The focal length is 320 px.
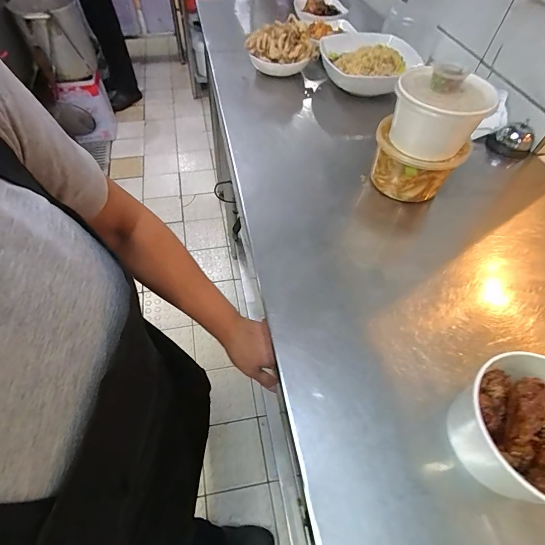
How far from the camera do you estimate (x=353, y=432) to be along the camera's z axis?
35.5cm

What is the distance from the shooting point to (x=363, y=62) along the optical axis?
776 mm

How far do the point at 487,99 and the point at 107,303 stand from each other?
548 mm

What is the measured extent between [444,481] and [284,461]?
0.805 meters

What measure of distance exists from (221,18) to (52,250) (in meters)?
1.191

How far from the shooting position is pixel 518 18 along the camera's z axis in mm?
761

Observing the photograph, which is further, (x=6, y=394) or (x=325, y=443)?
(x=325, y=443)

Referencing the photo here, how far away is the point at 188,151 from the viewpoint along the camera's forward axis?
2.059 meters

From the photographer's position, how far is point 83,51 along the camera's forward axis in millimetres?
1718

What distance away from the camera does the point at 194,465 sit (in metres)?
0.700

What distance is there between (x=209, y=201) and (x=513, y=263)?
55.90 inches

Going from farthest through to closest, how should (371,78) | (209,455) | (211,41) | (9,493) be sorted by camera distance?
(209,455), (211,41), (371,78), (9,493)

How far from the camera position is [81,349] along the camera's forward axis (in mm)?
178

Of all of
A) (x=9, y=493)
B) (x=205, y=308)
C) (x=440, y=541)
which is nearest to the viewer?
(x=9, y=493)

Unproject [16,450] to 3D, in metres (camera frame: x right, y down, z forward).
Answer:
(-0.120, 0.084, 0.142)

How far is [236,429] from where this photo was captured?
1097 millimetres

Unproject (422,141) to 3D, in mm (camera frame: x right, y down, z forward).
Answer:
(229, -201, 521)

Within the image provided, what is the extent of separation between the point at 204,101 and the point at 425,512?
2.509m

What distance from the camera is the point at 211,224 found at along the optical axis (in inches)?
66.97

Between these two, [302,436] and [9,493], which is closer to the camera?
[9,493]

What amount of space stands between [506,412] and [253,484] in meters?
0.920

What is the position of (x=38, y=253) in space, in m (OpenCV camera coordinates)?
(-0.126, -0.010, 0.168)
